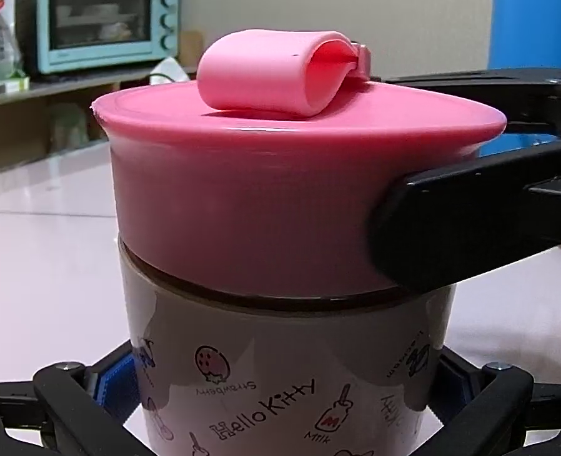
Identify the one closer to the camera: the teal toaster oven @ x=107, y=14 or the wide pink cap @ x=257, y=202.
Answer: the wide pink cap
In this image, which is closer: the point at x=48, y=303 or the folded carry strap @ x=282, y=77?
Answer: the folded carry strap @ x=282, y=77
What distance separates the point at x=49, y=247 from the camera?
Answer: approximately 13.1 inches
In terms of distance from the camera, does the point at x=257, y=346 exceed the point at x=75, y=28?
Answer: no
